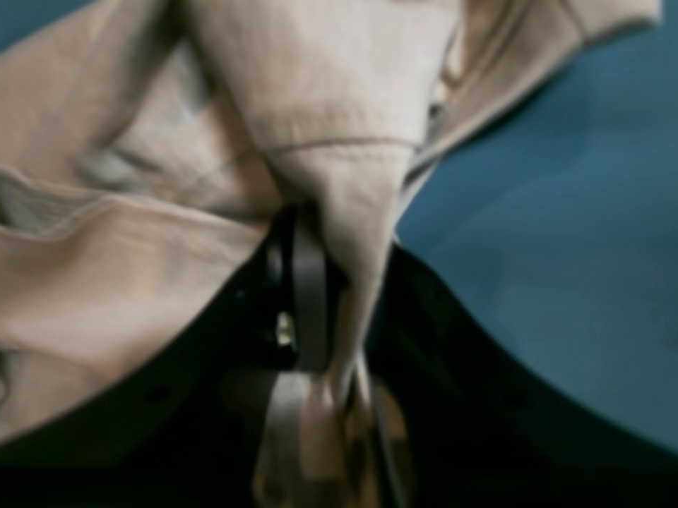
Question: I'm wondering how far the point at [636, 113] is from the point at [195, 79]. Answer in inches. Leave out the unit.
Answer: 4.8

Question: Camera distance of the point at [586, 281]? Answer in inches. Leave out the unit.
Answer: 4.2

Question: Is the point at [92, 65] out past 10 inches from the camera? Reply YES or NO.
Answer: NO

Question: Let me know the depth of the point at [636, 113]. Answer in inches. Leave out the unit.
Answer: 3.8

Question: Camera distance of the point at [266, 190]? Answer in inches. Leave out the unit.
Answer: 4.5

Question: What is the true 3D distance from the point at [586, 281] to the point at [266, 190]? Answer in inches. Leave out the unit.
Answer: 3.7

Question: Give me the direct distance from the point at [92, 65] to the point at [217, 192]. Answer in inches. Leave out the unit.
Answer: 2.3

